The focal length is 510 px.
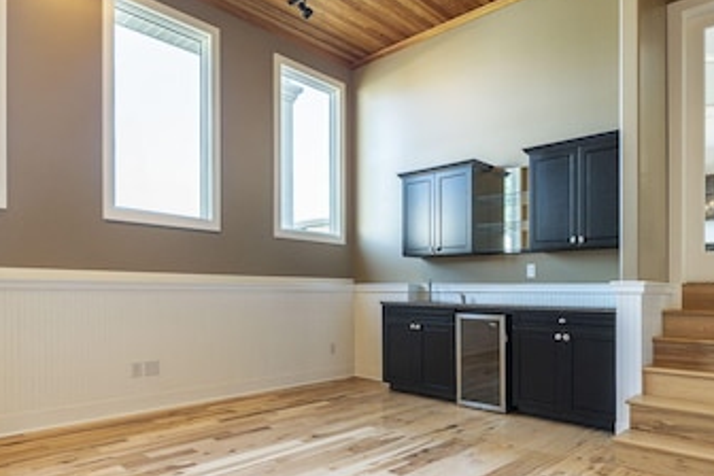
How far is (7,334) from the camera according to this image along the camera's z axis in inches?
129

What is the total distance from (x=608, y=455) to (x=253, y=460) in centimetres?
198

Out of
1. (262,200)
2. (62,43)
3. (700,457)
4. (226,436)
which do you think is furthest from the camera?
(262,200)

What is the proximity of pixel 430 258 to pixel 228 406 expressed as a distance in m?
2.34

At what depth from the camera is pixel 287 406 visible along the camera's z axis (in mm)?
3973

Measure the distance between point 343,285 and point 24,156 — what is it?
9.84ft

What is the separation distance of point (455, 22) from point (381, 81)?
3.10 feet

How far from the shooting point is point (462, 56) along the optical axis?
5070mm

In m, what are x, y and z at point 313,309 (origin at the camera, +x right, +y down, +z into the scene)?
(-0.44, 0.76, 5.14)

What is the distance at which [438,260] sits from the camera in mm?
4985

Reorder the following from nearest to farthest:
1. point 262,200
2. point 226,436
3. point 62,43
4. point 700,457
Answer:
point 700,457
point 226,436
point 62,43
point 262,200

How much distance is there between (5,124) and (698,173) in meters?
4.65

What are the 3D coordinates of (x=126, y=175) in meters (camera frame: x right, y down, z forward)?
(-1.77, -0.44, 4.09)

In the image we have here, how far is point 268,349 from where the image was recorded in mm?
4694

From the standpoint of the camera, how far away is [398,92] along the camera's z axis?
5.53 m

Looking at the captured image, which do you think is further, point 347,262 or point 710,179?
point 347,262

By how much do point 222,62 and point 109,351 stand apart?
2648 millimetres

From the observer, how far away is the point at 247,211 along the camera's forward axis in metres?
4.82

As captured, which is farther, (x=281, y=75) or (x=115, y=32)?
(x=281, y=75)

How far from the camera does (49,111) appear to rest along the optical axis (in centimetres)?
372

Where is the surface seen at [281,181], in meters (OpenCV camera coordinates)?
(-0.73, -0.49, 5.13)

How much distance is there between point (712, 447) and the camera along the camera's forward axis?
2.44 meters

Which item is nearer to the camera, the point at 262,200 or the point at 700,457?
the point at 700,457
